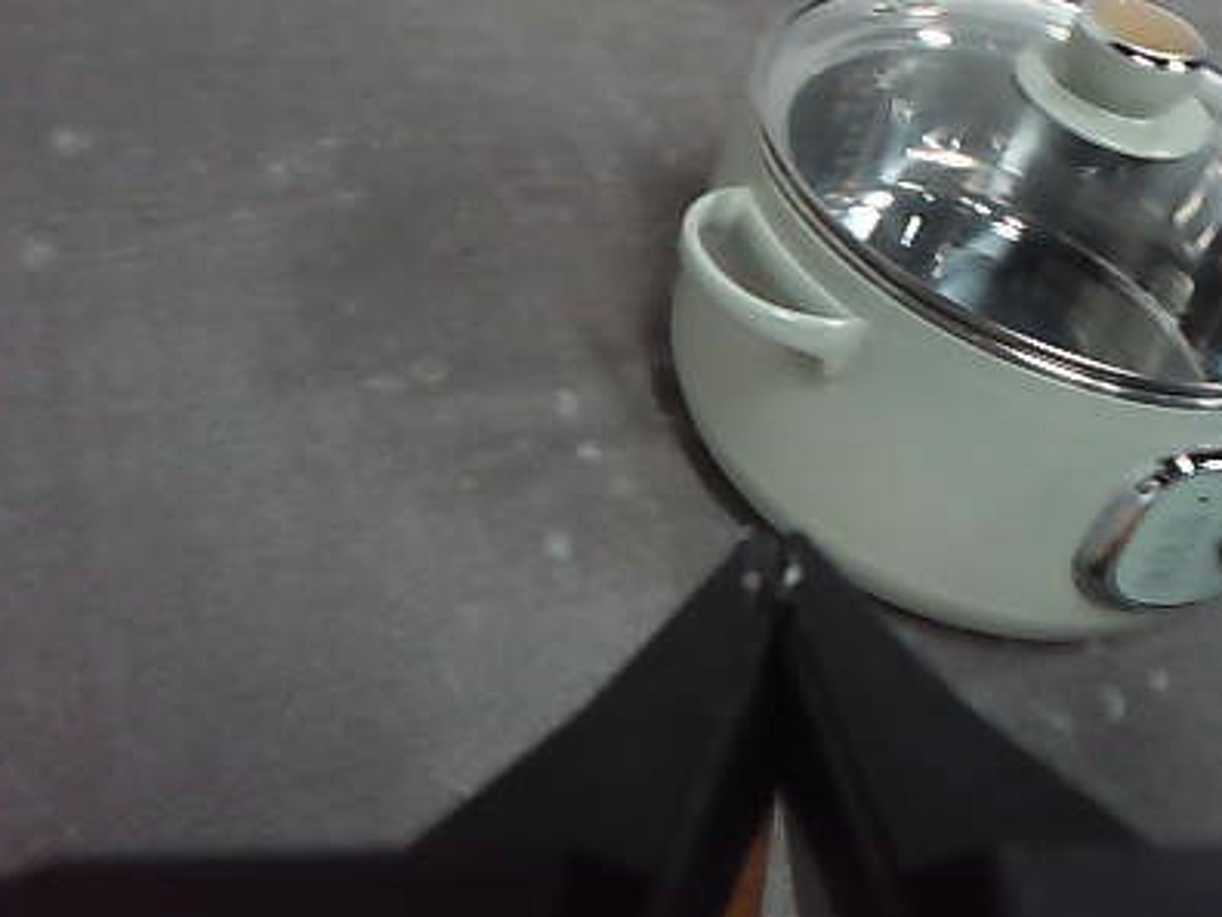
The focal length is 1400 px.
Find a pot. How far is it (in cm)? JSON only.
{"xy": [951, 436], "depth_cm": 42.3}
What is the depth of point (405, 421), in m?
0.505
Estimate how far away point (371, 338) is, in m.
0.534
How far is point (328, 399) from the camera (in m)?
0.503
